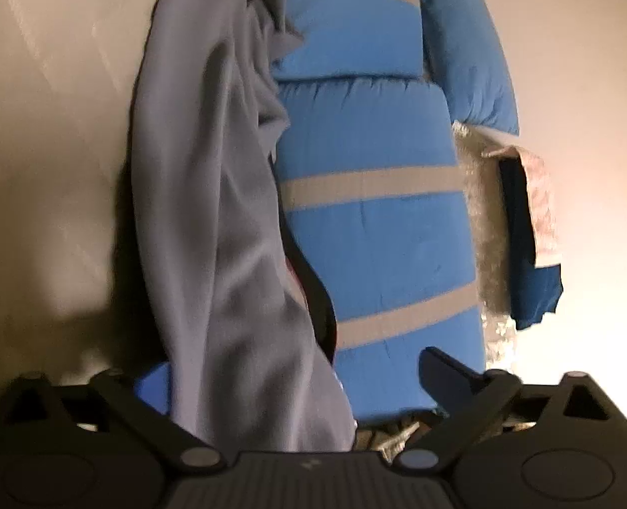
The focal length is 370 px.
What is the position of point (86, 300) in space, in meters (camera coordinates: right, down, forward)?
(-0.086, 0.017, 0.122)

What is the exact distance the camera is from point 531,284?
0.658m

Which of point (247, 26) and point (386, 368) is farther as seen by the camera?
point (386, 368)

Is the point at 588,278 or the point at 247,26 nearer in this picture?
the point at 247,26

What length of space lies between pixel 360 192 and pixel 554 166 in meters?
0.699

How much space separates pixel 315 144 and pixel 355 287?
22.2 centimetres

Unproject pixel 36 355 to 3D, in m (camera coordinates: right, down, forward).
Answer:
(-0.090, 0.032, 0.093)

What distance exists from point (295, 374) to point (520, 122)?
98.8cm

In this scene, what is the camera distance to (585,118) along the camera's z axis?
0.845 m

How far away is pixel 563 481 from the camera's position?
4.1 cm

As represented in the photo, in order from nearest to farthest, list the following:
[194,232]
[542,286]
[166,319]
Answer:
[166,319]
[194,232]
[542,286]

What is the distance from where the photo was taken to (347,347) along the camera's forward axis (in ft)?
1.824

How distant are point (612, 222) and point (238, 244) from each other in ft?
3.728

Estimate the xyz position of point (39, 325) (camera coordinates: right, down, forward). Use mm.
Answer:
(-90, 23, 97)

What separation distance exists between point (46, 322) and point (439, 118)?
0.649 metres

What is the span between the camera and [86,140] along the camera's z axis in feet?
0.427

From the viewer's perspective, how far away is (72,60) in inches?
4.60

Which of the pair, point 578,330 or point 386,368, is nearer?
point 386,368

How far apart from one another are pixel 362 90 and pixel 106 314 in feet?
1.775

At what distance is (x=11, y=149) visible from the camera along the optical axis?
0.293 feet

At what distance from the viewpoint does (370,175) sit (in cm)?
55.6

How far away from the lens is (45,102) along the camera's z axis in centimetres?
10.5

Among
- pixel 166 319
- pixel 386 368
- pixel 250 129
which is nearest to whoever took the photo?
pixel 166 319
